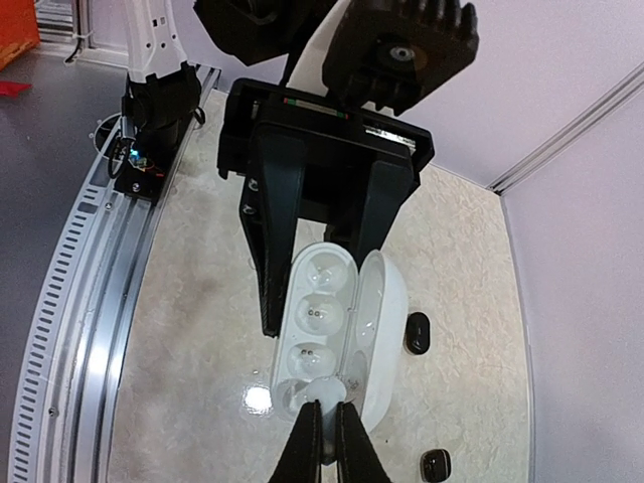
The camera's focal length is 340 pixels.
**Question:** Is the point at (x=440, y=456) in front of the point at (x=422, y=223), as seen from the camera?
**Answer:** Yes.

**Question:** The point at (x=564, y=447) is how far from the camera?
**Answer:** 46.4 cm.

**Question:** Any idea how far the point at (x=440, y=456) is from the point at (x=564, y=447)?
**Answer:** Roughly 30.5 cm.

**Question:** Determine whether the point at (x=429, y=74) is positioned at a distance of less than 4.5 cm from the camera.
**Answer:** No.

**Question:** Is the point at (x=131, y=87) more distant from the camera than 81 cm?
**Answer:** No.

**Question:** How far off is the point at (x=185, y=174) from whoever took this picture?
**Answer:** Maybe 47.3 cm.

